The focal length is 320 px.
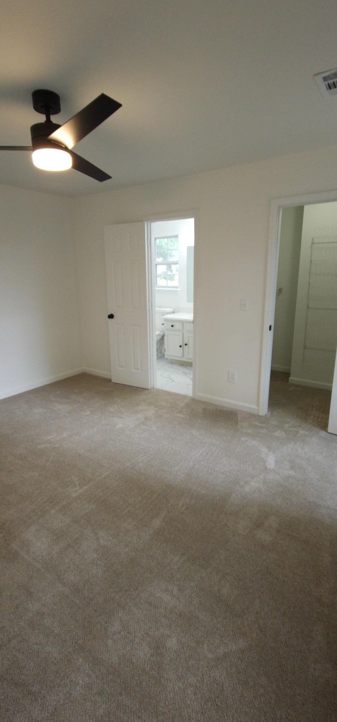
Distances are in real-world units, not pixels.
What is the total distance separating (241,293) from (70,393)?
95.1 inches

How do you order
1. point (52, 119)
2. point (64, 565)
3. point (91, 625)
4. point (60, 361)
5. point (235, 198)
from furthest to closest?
point (60, 361) > point (235, 198) > point (52, 119) > point (64, 565) > point (91, 625)

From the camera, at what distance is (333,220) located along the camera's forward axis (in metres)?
3.80

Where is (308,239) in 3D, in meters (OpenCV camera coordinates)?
(1.72, -1.50, 3.98)

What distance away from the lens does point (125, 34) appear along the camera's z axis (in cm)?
132

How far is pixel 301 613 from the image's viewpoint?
149cm

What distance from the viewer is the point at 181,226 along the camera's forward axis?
5.24 metres

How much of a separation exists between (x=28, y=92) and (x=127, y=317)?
8.52ft

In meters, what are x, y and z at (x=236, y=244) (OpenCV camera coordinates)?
(0.68, -1.17, 3.22)

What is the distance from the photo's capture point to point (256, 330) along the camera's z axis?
3.31 metres

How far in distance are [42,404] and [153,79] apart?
10.6 ft

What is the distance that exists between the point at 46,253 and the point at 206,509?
366 cm

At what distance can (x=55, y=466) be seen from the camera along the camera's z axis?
2.57 meters

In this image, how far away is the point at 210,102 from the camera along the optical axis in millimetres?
1869

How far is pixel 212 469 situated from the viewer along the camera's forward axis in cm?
252

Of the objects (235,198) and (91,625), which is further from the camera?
(235,198)

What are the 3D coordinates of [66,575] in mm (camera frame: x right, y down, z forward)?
(-527, 1107, 1670)

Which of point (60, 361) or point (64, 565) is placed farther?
point (60, 361)

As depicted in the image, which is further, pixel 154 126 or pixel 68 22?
pixel 154 126

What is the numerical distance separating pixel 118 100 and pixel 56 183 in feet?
6.37

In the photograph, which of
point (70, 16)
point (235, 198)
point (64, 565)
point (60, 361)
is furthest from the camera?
point (60, 361)

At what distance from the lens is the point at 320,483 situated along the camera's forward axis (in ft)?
7.77

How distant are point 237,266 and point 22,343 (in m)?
2.80
